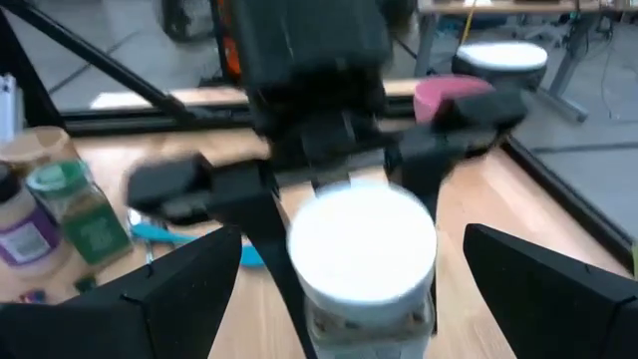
If you were moving the black cap at (10, 182) instead, would you move it left or right, as the camera sees it, to put it dead centre? -> Right
Would a gripper starting at the left edge of the image have more or less risk of hitting the green-lidded jar at (61, 183) than one at the right edge? -> More
Which of left or right would make the claim 'the black cap at (10, 182) isn't on the gripper's ___' the truth, judging by the camera view? -> Right
